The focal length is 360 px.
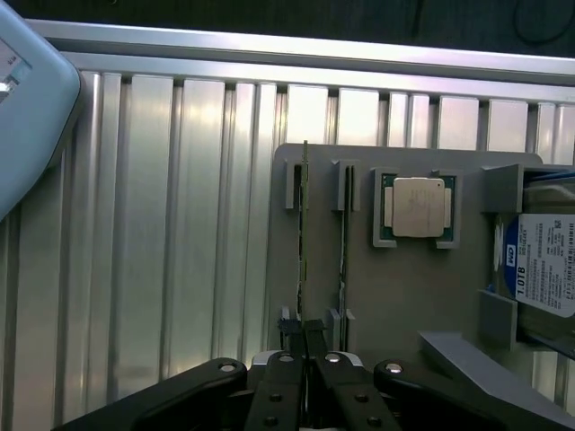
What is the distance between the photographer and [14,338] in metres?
0.271

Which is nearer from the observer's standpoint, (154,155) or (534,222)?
(534,222)

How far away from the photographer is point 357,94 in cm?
27.4

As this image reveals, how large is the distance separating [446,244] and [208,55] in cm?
23.1

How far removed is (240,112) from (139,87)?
3.11 inches

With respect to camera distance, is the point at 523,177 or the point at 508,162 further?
the point at 508,162

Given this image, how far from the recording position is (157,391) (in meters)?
0.086

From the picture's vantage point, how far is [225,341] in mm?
274

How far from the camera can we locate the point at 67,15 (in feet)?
3.595

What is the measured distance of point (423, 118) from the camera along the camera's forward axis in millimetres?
276

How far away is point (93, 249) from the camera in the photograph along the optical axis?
27.0 cm

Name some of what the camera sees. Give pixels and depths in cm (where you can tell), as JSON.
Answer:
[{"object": "ram", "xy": [305, 206]}, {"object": "hard drive", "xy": [544, 270], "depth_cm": 21.5}, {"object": "processor chip", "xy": [420, 206], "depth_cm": 25.5}]

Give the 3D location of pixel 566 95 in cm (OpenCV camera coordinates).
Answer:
(22.3, -9.9, 27.9)

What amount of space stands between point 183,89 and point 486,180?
0.794 ft

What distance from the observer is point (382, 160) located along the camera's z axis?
0.269m

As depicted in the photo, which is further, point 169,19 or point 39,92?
point 169,19

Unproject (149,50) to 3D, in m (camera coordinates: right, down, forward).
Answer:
(-0.107, -0.131, 0.272)

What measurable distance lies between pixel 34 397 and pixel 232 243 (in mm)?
194
